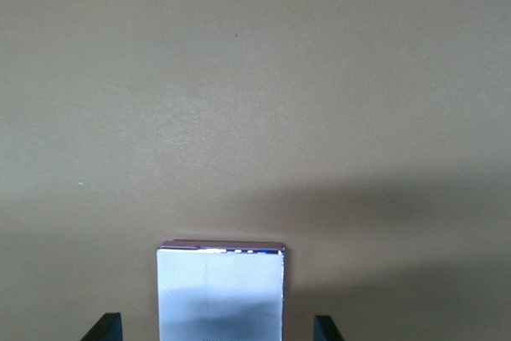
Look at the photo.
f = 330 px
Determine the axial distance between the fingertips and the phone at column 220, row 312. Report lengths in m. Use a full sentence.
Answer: Projected onto the approach axis, the distance from the fingertips to the phone at column 220, row 312 comes to 0.024 meters.
